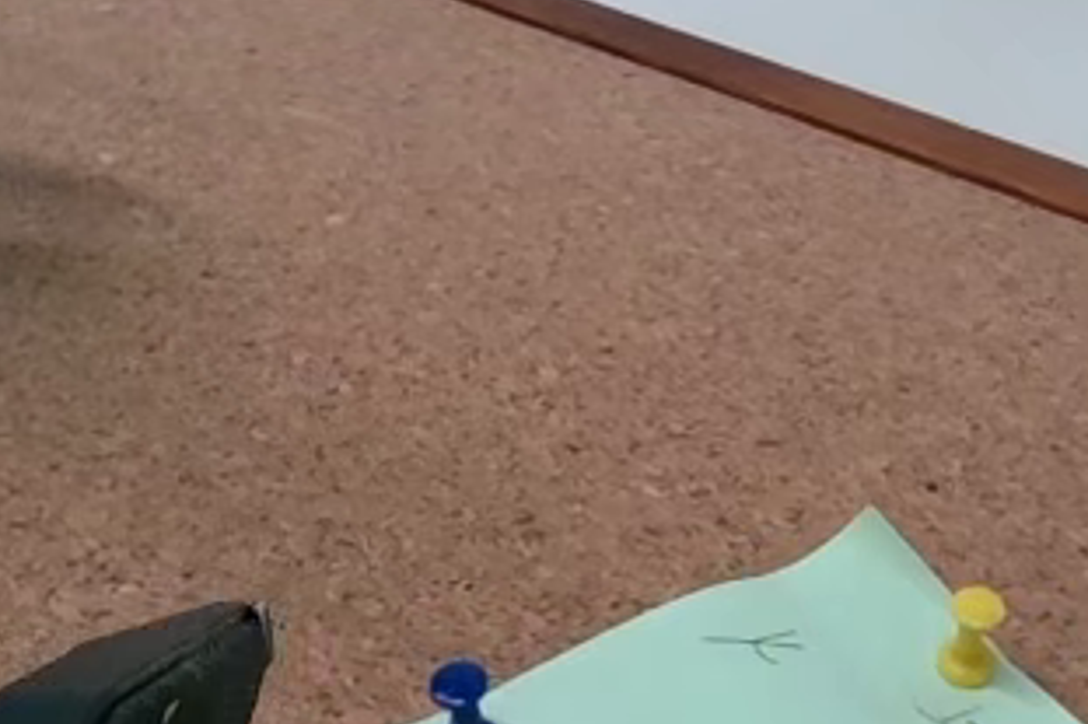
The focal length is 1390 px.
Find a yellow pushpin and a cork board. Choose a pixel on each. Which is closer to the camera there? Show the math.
Yellow pushpin: pixel (970, 659), depth ≈ 17.4 cm
Cork board: pixel (260, 271), depth ≈ 24.1 cm
Depths: 17.4 < 24.1
Closer: yellow pushpin
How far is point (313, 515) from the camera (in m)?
0.194
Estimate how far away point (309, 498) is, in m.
0.197
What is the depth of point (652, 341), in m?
0.231
